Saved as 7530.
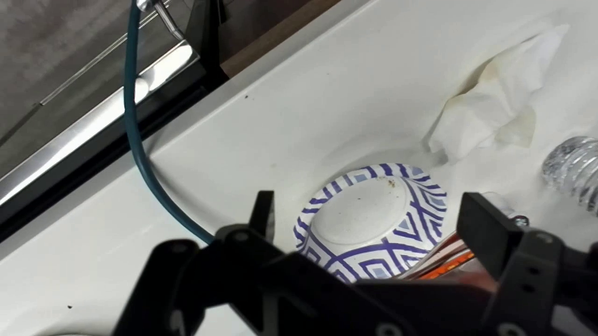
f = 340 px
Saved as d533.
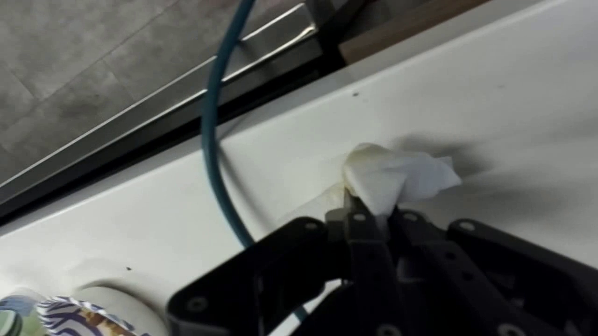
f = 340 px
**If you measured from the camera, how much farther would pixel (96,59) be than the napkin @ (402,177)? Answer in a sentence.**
Pixel (96,59) is more remote from the camera than the napkin @ (402,177) by 1157 millimetres.

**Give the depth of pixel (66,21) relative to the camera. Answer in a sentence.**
Measured from the camera, pixel (66,21) is 1256 millimetres away.

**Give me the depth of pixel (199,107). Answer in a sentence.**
From the lens, pixel (199,107) is about 273 millimetres away.

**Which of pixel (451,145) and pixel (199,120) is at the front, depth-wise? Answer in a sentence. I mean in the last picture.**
Pixel (451,145) and pixel (199,120) differ in depth, and the closer of them is pixel (451,145).

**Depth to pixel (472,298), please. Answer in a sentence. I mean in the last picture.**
In camera coordinates, pixel (472,298) has a depth of 78 millimetres.

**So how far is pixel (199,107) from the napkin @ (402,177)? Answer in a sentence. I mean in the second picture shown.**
The straight-line distance between pixel (199,107) and the napkin @ (402,177) is 178 millimetres.

